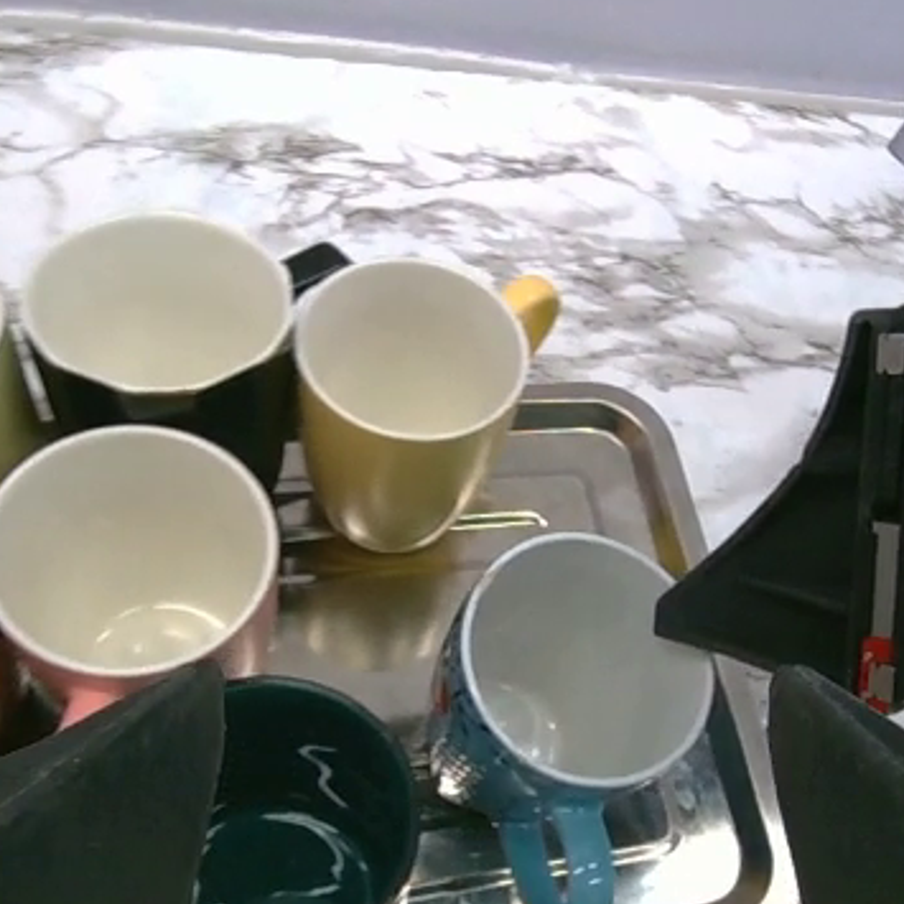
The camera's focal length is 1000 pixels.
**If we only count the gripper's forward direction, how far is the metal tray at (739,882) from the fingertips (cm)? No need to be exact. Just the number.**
7

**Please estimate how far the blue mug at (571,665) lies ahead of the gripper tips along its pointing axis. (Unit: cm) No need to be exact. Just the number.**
12

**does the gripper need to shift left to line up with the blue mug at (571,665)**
no

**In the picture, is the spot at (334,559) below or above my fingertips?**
above

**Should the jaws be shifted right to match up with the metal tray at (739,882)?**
yes

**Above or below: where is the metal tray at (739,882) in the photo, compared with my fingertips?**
below

